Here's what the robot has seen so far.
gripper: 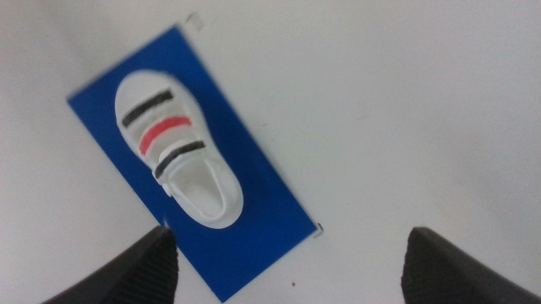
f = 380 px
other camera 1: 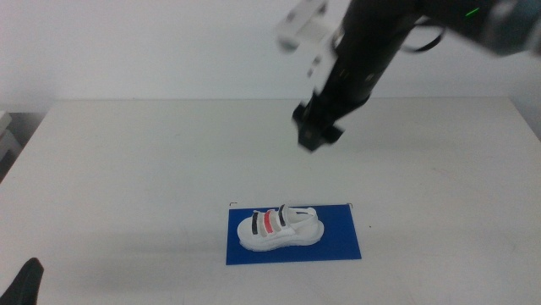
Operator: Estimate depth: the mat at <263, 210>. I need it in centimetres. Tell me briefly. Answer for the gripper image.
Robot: 30.7 centimetres or so.
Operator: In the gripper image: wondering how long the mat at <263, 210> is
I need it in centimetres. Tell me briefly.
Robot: That's around 19.5 centimetres.
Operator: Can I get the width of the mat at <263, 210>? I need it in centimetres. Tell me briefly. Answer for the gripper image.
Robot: I'd put it at 9.8 centimetres.
